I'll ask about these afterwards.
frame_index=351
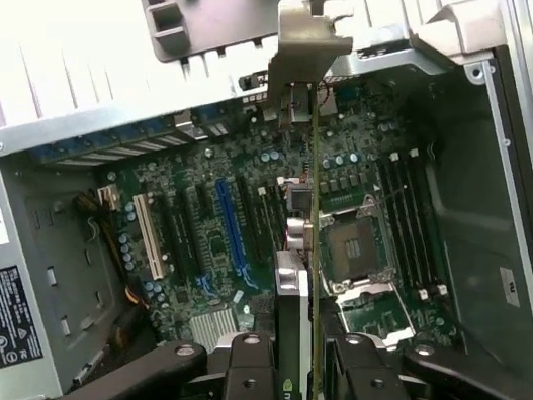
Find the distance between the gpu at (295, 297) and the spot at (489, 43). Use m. 0.224 meters
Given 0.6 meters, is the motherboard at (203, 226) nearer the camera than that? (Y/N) Y
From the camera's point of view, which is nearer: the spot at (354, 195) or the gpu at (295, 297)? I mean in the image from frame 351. the gpu at (295, 297)
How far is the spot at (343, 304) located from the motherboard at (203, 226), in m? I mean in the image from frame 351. 0.164 meters
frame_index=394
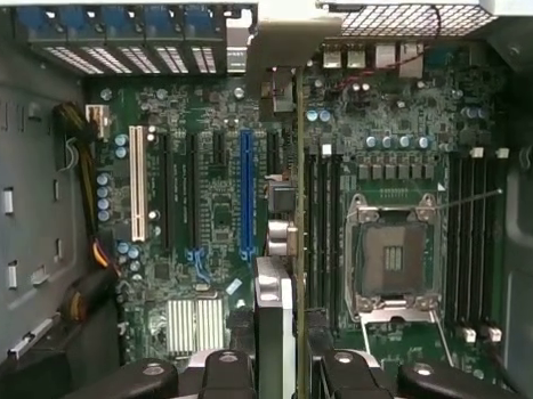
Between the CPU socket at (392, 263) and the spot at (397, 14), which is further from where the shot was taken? the CPU socket at (392, 263)
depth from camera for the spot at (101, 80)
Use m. 0.333 meters
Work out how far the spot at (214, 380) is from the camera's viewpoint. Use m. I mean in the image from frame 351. 0.098 meters
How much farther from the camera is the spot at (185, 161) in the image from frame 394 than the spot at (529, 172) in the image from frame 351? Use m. 0.081 meters
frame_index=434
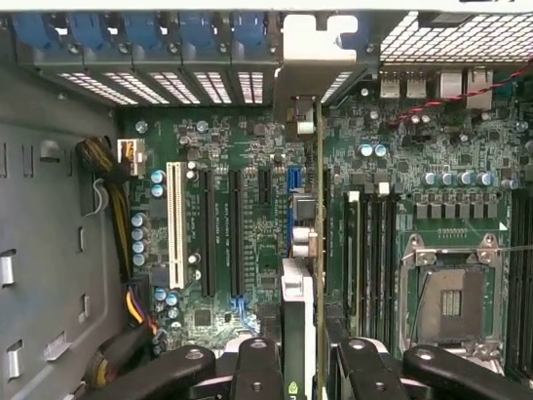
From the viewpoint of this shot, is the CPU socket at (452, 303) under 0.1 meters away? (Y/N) N
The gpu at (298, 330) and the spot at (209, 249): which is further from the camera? the spot at (209, 249)
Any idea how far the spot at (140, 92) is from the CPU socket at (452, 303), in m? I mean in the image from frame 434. 0.255 meters
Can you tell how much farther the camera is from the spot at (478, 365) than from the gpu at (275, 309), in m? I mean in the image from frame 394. 0.242 meters
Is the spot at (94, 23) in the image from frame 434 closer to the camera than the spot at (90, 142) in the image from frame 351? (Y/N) Y
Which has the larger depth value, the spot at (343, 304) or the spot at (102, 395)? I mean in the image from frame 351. the spot at (343, 304)
